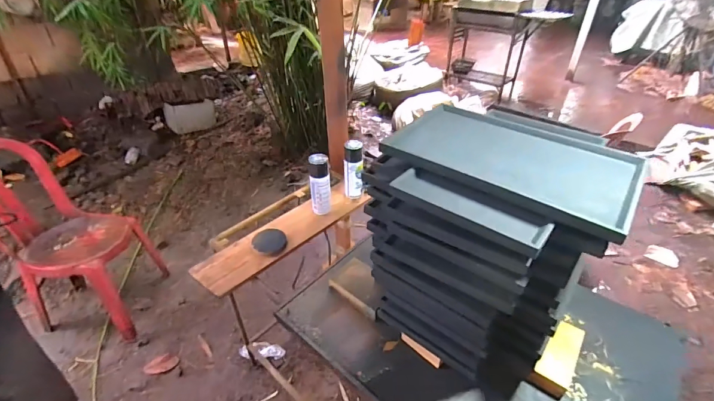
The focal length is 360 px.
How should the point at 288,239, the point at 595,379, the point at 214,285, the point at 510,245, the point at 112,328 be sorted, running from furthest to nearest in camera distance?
1. the point at 112,328
2. the point at 288,239
3. the point at 214,285
4. the point at 595,379
5. the point at 510,245

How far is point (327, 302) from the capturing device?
958mm

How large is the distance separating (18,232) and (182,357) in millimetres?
1034

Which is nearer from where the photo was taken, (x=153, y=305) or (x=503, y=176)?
(x=503, y=176)

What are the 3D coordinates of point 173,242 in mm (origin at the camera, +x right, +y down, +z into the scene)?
(-1207, 275, 2378)

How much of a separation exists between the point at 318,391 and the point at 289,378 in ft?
0.468

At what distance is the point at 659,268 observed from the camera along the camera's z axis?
2.188m

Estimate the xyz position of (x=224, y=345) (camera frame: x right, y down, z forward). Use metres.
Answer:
(-0.647, 0.711, 1.772)

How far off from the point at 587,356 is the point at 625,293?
1581 mm

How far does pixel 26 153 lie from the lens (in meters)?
1.770

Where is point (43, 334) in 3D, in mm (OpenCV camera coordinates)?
(-1620, 695, 1882)

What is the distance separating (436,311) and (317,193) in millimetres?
650

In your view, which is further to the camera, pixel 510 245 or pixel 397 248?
pixel 397 248

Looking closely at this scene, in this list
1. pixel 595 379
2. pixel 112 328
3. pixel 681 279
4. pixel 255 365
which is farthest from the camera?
pixel 681 279

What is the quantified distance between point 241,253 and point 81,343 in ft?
4.733

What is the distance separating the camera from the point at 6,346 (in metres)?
0.982

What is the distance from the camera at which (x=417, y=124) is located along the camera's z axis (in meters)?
0.739

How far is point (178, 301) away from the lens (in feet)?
6.588

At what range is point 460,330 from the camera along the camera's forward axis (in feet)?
2.181

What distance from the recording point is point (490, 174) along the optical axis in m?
0.591

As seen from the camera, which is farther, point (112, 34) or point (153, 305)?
point (112, 34)

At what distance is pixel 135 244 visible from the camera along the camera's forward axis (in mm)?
2517

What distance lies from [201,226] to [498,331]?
228.3cm
